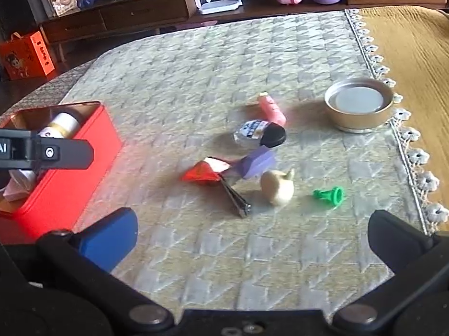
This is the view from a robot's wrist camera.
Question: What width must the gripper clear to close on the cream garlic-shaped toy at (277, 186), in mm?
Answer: Roughly 28 millimetres.

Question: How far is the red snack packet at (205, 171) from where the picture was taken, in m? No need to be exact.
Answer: Approximately 0.32 metres.

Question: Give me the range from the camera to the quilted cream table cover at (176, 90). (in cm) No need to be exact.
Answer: It's roughly 51 centimetres from the lens.

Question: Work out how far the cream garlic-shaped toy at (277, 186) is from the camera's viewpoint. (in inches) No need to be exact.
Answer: Roughly 11 inches.

